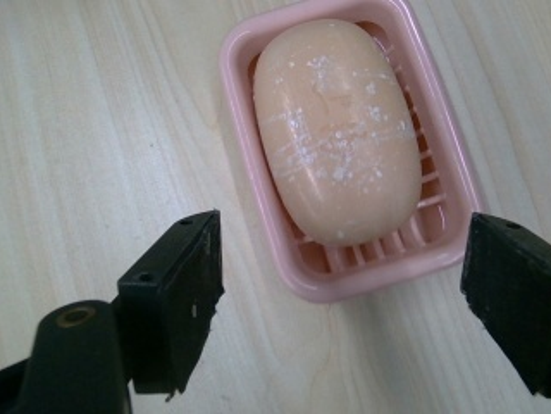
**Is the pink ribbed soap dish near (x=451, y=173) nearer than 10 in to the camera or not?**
Yes

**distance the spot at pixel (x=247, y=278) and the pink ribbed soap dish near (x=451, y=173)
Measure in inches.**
4.0

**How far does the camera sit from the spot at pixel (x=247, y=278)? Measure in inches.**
7.1

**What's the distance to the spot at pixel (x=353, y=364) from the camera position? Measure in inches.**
6.6

